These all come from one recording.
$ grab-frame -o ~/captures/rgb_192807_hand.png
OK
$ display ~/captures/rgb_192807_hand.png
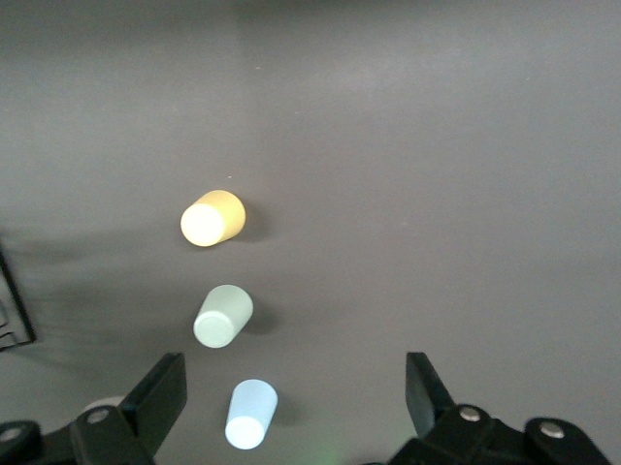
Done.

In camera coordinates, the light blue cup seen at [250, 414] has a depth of 56 centimeters.
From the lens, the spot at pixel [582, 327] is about 60 centimeters away.
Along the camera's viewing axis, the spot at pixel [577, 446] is 9 centimeters out.
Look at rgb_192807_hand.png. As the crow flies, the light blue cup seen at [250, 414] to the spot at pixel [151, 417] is 49 centimeters.
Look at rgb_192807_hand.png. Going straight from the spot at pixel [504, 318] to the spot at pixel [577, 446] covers 57 centimeters.
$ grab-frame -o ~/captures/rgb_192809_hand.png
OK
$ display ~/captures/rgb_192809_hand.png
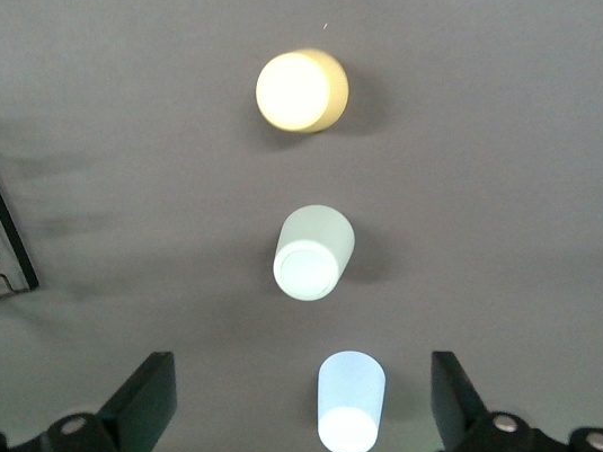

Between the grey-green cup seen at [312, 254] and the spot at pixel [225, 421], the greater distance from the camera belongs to the spot at pixel [225, 421].
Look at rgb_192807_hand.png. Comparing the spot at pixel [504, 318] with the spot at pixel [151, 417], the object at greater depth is the spot at pixel [504, 318].
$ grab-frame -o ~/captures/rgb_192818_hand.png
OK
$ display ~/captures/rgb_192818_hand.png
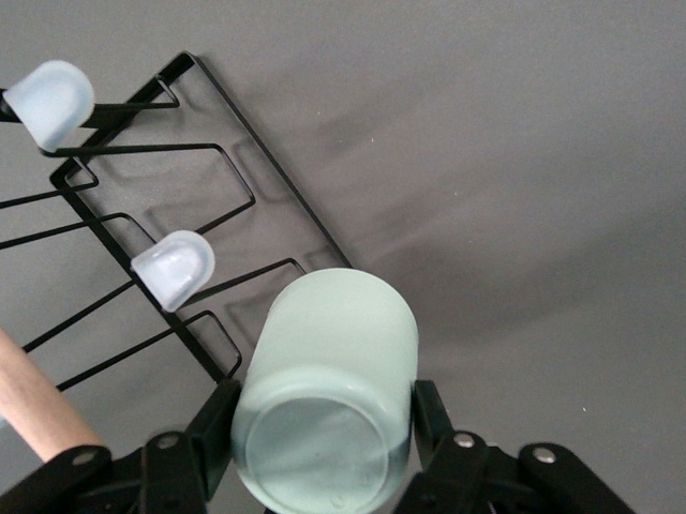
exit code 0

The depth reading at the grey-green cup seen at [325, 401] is 12 centimeters.
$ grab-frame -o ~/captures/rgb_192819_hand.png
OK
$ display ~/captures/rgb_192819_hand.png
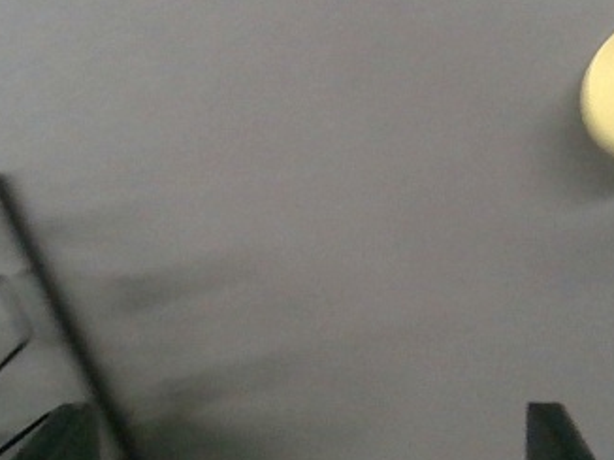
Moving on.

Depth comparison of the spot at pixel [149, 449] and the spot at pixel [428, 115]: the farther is the spot at pixel [149, 449].
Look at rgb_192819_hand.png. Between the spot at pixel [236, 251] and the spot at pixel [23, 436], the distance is 18 centimeters.
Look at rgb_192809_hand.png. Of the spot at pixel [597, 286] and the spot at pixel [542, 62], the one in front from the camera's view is the spot at pixel [542, 62].
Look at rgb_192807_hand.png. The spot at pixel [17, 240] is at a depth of 59 centimeters.
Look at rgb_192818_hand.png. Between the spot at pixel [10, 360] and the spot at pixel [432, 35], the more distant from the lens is the spot at pixel [432, 35].
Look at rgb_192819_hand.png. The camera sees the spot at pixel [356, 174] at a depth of 40 centimeters.
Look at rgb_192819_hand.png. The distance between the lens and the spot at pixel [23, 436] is 47 centimeters.
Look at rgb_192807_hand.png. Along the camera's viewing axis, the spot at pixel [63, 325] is 62 centimeters out.
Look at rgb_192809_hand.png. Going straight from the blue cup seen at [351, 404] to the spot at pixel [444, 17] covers 37 centimeters.
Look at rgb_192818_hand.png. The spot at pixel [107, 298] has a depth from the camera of 30 centimeters.
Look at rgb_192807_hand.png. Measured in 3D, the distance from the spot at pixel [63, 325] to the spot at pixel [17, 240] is 15 centimeters.
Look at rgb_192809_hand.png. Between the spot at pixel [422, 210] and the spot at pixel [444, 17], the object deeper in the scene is the spot at pixel [422, 210].
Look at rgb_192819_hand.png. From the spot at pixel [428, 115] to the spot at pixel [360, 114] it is 4 centimeters.
